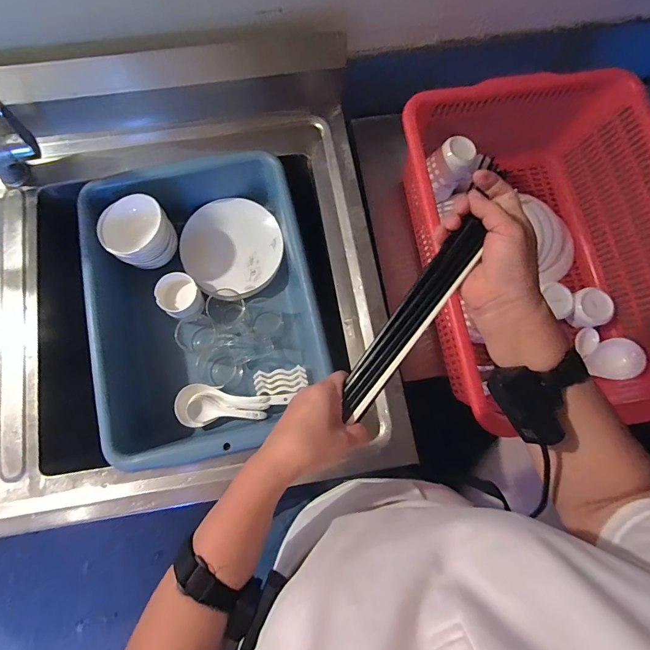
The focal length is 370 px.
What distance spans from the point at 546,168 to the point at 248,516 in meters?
0.949

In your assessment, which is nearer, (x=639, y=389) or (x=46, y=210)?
(x=46, y=210)

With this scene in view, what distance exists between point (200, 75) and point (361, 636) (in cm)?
87.5

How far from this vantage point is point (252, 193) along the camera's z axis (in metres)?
0.718

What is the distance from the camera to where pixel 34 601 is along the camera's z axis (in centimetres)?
126.6

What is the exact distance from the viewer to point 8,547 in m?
1.269

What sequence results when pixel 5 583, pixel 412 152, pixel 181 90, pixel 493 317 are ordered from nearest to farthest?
pixel 493 317 → pixel 412 152 → pixel 181 90 → pixel 5 583

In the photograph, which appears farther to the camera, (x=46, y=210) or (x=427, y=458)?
(x=427, y=458)

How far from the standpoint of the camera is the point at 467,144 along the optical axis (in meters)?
0.684

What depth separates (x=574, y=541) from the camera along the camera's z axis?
24.5 cm

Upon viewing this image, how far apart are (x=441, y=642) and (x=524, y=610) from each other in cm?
4.8

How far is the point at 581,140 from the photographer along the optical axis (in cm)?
80.8

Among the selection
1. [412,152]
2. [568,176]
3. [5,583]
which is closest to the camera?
[412,152]

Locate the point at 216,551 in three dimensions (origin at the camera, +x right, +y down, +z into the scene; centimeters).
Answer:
(-9.4, 19.2, 31.2)

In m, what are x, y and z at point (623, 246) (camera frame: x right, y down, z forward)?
(0.571, -0.152, 0.751)

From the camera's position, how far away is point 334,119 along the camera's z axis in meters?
0.704

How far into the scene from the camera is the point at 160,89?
0.682 metres

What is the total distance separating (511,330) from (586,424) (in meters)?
0.108

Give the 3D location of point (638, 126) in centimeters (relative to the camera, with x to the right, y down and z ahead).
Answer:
(55.9, -35.9, 70.0)

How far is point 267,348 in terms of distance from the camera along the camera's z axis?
742mm

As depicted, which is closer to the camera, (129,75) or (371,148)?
(129,75)

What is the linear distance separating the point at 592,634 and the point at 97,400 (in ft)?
2.028

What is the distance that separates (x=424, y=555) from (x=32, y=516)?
1.983 ft
